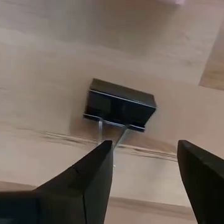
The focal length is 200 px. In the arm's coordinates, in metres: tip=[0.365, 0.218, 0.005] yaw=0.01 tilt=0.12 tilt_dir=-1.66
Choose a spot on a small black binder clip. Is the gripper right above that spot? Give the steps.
Small black binder clip: pixel (120, 104)
Where the gripper would land: (147, 134)
Offset right in the picture: about -0.015 m
Offset up in the picture: about 0.022 m
Picture right, in the arm's axes = (cos(yaw), sin(yaw)) = (cos(0.01), sin(0.01)) = (1.000, 0.010)
Picture up, in the arm's axes = (-sin(yaw), cos(yaw)) = (-0.010, 1.000)
Move = offset right * picture right + offset up * picture up = -0.015 * (1.000, 0.010) + 0.022 * (-0.010, 1.000) = (-0.015, 0.022) m
New position = tip + move = (0.365, 0.218) + (-0.015, 0.022) = (0.350, 0.240) m
Length of the move = sqrt((-0.015)^2 + 0.022^2) = 0.027 m
Lined up (within 0.02 m)? 0.027 >= 0.02, so no
